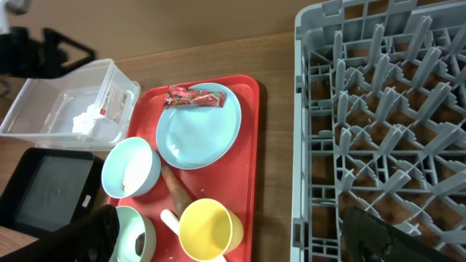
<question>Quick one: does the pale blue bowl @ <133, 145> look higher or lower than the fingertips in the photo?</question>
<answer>higher</answer>
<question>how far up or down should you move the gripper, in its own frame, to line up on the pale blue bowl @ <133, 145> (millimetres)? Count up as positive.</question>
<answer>-151</answer>
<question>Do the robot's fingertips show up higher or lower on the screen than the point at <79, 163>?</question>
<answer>lower</answer>
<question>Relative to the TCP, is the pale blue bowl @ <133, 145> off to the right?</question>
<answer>no</answer>
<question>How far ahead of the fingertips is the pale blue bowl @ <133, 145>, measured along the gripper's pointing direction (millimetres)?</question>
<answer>340</answer>
